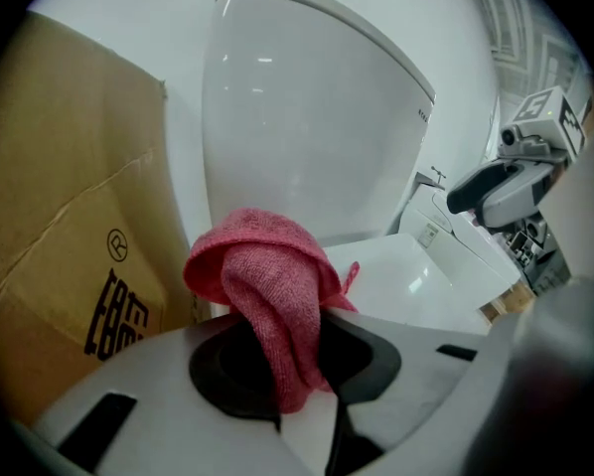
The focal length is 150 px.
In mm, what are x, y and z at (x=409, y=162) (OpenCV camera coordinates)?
(207, -136, 219)

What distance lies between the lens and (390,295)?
6.30 inches

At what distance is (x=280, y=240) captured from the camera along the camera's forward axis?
85 millimetres

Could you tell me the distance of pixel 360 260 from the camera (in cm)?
18.8

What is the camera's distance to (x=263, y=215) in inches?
3.80

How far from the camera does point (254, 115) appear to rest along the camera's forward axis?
10.6cm

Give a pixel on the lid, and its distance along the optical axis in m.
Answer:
(413, 277), 0.190 m

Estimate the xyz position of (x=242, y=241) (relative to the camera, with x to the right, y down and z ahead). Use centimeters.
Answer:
(-3.1, 0.2, 8.3)

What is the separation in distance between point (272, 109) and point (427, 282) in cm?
30.4

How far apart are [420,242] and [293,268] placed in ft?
2.57

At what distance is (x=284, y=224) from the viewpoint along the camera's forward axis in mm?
96

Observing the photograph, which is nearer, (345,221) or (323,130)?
(323,130)

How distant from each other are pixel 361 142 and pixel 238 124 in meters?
0.14

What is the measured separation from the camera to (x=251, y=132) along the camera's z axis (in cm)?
11.4

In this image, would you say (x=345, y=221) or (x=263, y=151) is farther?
(x=345, y=221)

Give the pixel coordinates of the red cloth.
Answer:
(273, 296)

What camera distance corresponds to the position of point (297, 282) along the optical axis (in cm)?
8.1

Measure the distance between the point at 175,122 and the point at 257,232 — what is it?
312 mm
